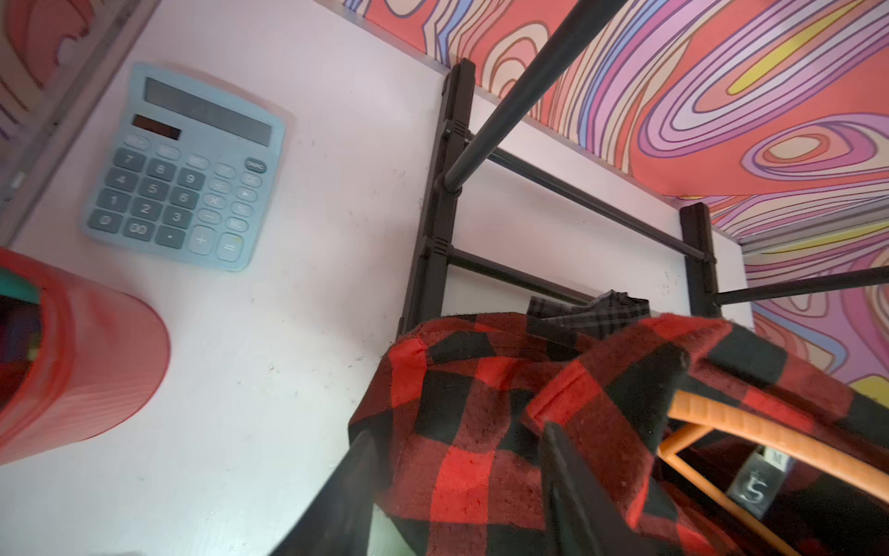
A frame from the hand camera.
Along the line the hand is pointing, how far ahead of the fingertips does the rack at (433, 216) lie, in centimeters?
roughly 28.9 cm
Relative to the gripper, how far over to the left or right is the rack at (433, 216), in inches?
0.6 in left
